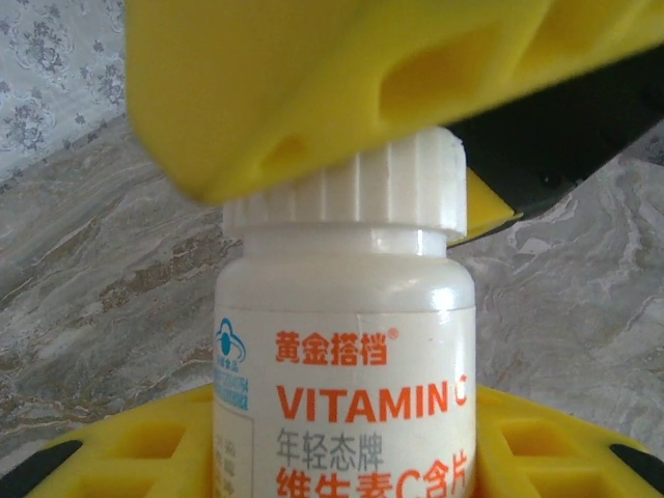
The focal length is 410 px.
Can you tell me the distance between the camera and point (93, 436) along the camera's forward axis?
0.217 ft

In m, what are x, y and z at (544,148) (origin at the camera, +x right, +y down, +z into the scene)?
(0.058, -0.028, 0.113)

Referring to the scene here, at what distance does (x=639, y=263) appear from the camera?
0.392 m

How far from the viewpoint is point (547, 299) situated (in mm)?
358

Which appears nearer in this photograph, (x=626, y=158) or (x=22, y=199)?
(x=22, y=199)

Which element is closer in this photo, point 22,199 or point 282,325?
point 282,325

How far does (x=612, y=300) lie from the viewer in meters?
0.360

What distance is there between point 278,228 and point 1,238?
44.1 centimetres

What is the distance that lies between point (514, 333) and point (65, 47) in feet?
1.771

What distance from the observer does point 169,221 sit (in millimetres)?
400

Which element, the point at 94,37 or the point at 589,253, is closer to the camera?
the point at 589,253

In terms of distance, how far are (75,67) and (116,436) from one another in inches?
20.72

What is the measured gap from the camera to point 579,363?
318 millimetres

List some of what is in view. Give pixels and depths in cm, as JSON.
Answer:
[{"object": "ribbed cap", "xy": [353, 192], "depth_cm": 5.3}]

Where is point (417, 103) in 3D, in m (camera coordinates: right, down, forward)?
(0.008, -0.014, 0.040)

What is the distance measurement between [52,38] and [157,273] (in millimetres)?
291

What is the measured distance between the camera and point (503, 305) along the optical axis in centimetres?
35.1

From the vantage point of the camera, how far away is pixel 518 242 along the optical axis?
1.326 ft
